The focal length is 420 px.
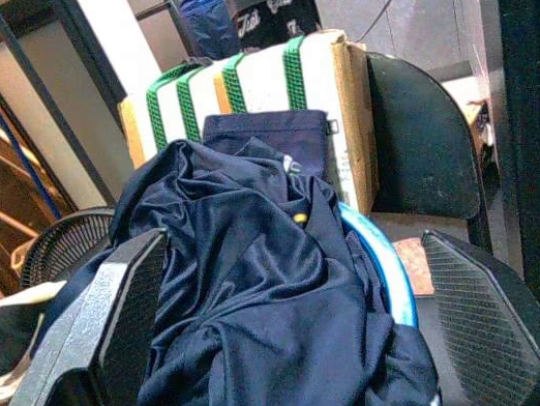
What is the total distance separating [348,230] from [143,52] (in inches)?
45.97

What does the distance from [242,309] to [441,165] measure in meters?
0.30

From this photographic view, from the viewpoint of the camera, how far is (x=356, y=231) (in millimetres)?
301

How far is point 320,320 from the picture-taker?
0.22m

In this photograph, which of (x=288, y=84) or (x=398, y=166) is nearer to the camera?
(x=288, y=84)

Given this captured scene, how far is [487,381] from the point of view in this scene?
84mm

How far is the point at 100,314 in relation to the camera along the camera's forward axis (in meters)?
0.07

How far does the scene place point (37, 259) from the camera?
0.79m

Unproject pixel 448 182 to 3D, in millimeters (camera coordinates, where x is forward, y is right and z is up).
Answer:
(444, 187, 22)

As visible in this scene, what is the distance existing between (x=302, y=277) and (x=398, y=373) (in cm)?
8.3

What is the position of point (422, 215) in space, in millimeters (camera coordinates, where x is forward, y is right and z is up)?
(473, 169, -14)

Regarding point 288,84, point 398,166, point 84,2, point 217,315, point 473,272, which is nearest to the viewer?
point 473,272

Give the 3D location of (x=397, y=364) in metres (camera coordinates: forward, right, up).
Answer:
(0.203, 0.060, -0.076)

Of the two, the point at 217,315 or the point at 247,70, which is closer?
the point at 217,315

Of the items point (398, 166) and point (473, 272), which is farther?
point (398, 166)

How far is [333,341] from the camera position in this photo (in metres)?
0.21

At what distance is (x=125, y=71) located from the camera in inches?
47.47

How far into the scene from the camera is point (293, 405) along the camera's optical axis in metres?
0.18

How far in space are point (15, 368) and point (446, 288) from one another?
33.4 cm

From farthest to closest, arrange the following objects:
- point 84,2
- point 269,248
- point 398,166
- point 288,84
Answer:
point 84,2 → point 398,166 → point 288,84 → point 269,248

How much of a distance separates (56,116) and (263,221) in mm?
947

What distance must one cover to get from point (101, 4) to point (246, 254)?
1125 millimetres

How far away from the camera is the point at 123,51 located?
1.20m
